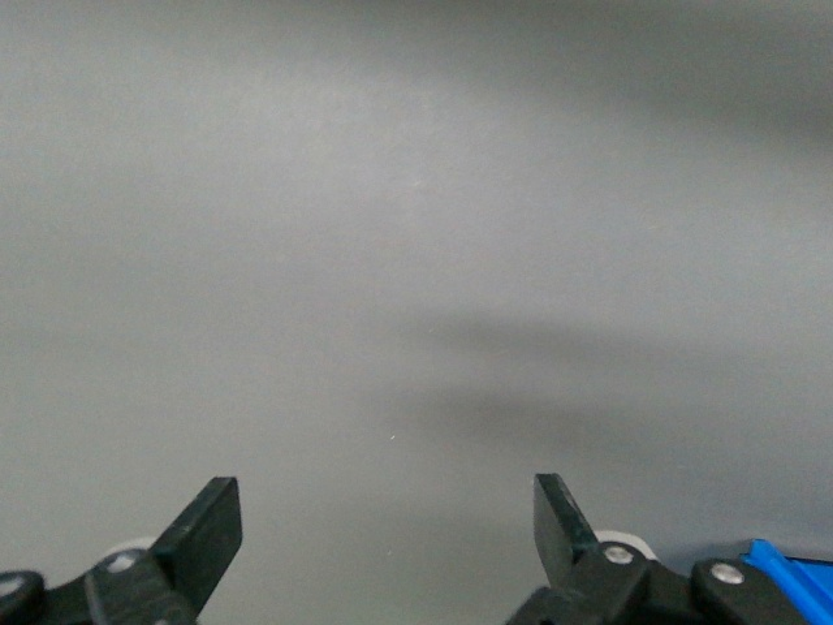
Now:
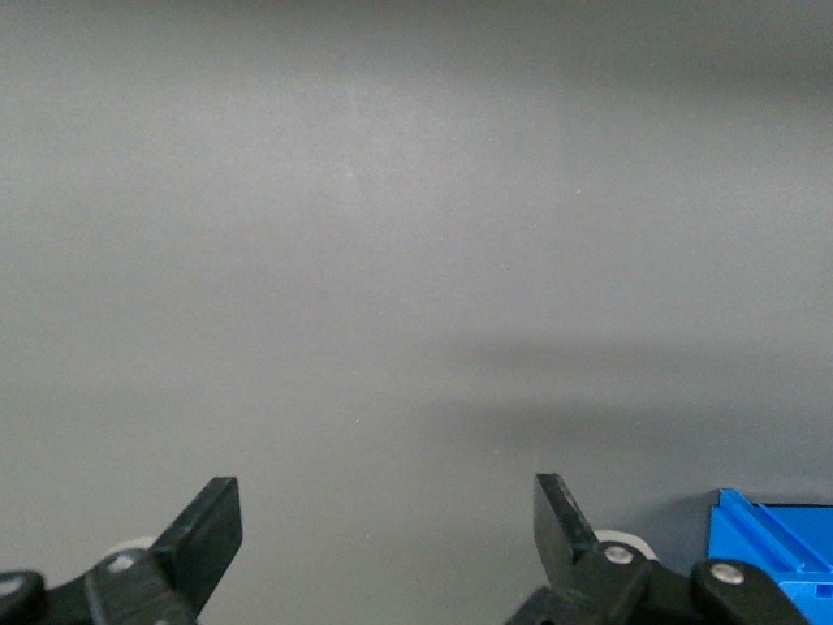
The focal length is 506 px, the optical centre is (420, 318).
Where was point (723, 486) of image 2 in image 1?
[755, 535]
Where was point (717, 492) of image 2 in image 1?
[749, 542]
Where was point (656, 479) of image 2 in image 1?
[692, 523]
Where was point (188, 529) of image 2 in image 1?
on the gripper
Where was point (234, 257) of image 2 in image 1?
[285, 255]
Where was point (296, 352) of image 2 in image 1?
[339, 360]
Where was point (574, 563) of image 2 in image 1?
on the gripper
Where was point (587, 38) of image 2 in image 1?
[688, 66]
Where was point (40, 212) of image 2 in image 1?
[79, 186]
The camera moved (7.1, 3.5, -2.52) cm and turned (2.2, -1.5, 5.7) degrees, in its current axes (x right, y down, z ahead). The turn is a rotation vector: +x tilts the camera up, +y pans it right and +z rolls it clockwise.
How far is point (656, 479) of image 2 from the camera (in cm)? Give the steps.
In image 1: (692, 523)
Lens distortion: small
Corrected for the turn = (692, 523) rotated by (-2.2, 1.5, -5.7) degrees = (734, 520)
Shift in x = 734 - 656 = 78 px
Pixels from centre = 734 - 420 = 314 px
Depth = (focal length * move right - pixels from centre * move ahead) / shift = (506 * 7.1 - 314 * (-2.52)) / 78 = (3592.6 - (-791.28)) / 78 = 4383.88 / 78 = 56.2 cm
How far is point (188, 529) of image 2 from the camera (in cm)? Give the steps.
In image 1: it moves with the camera, so can't triangulate
Depth by eye ~ 12.0 cm
